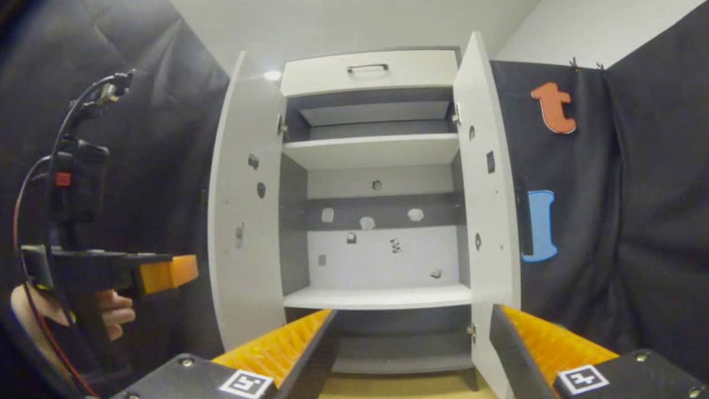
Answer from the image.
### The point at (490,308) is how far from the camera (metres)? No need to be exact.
0.44 metres

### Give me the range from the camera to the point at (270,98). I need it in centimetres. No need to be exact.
63 centimetres

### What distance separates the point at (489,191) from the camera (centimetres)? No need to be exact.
44 centimetres

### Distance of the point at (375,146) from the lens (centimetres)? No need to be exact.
72 centimetres

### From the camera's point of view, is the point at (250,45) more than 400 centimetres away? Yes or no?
No

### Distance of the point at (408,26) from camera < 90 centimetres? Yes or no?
No

